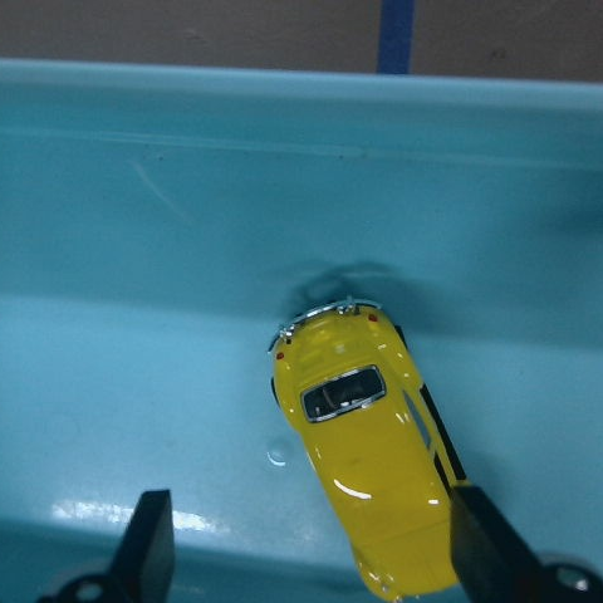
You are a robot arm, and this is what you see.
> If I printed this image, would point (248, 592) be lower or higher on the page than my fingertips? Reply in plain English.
Point (248, 592) is lower in the image.
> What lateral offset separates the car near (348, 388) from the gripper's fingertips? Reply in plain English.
1.3 centimetres to the right to line up with the car.
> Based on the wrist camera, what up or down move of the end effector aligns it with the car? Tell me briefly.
Around 3.0 centimetres up, I think.
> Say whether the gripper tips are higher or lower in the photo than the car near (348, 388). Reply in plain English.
The gripper tips are lower in the photo.
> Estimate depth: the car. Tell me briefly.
Close to 17.3 centimetres.
